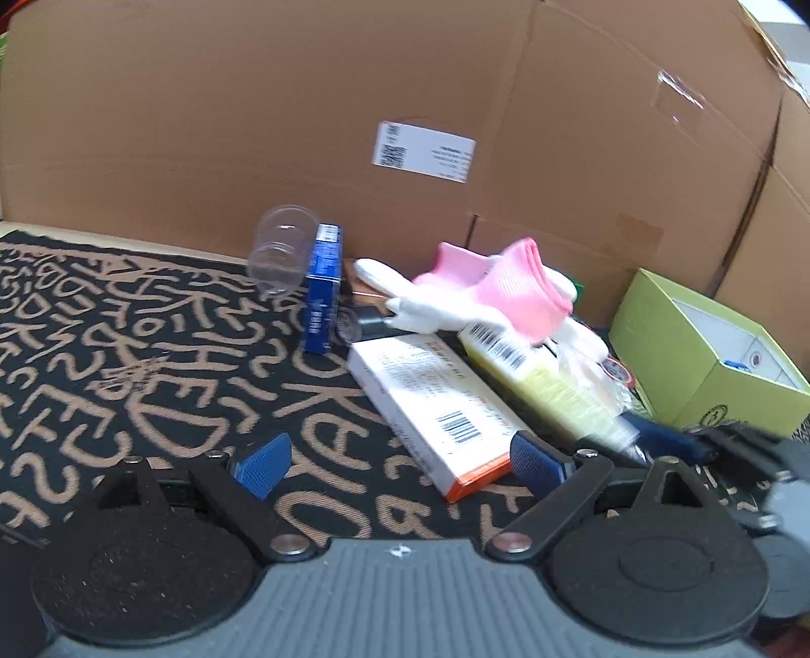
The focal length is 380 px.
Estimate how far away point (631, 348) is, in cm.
33.9
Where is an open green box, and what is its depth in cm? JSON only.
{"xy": [709, 355], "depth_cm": 22.6}
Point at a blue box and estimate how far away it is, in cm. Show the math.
Location: (322, 289)
Opposite edges: (307, 287), (339, 291)
Apparent size = sqrt((339 - 307)^2 + (291 - 287)^2) = 32 px
Real size: about 2.0 cm
Depth = focal length * real size / apparent size = 380 * 2.0 / 32 = 23.8 cm
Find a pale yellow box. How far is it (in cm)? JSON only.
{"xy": [552, 390], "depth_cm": 20.1}
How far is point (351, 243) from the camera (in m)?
0.341
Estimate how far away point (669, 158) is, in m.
0.277
